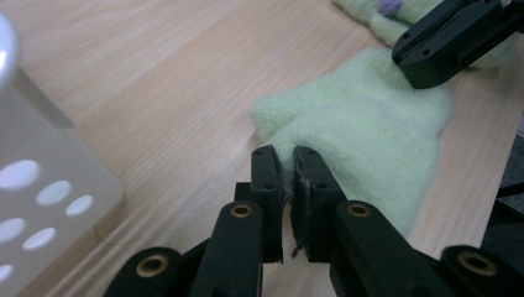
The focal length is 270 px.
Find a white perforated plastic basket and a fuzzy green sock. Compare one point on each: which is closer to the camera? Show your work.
White perforated plastic basket: pixel (61, 191), depth ~ 8.3 cm
Fuzzy green sock: pixel (357, 115), depth ~ 10.4 cm
Compare the depths: 8.3 < 10.4
Answer: white perforated plastic basket
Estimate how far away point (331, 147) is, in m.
0.092
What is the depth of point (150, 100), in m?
0.147
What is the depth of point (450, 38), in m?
0.111
